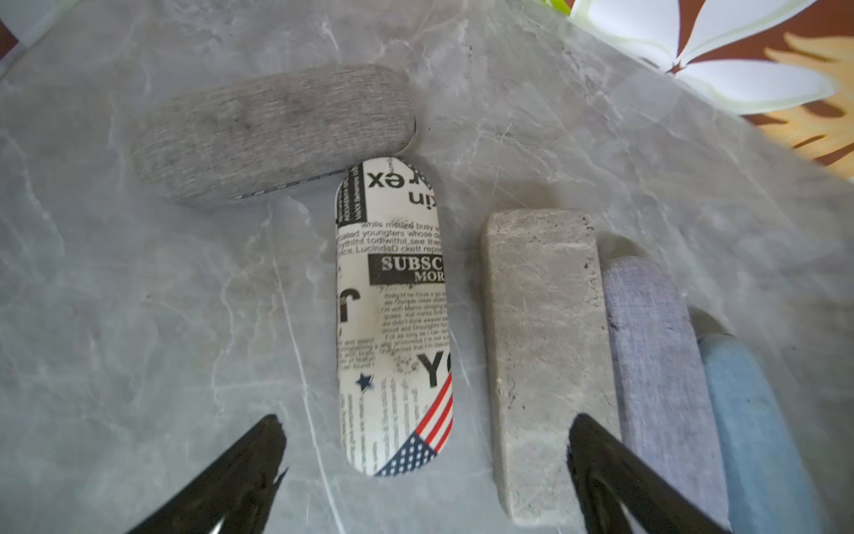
<question>Along the hand's own axes, what displacement gets it to the grey case near (259, 136) in mm? Just the number. Use signs: + is right and down and forward.</question>
<answer>(-91, -72, 115)</answer>
